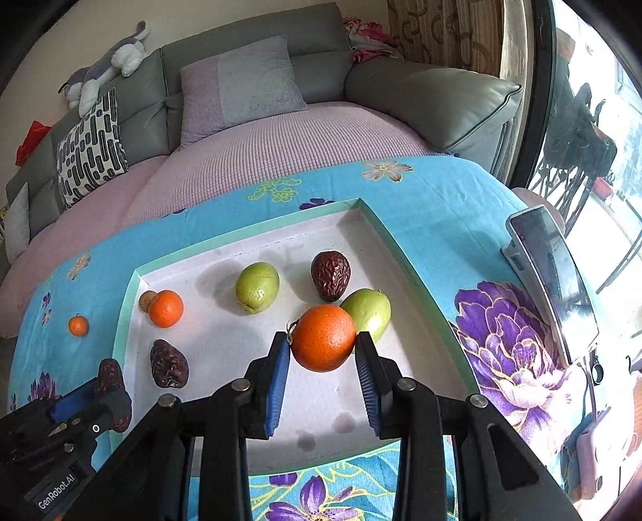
### The small orange at 165,308 needs to end up where the green fruit at 257,284 is; how far left/right, up/down and forward/back should it go by the camera's axes? Report lengths in centimeters. Positive means right and down and forward.
+9.5, -2.4, -0.2

### Does the wrinkled brown date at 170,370 need to move down or up in the image so that it reaches the green fruit at 257,284?
up

### Is the measured width of the green fruit at 257,284 below 2.6 centimetres? Return a boolean.
false

### Without touching the camera, which way should the wrinkled brown date be moved sideways so that it's centred horizontally in the frame?
right

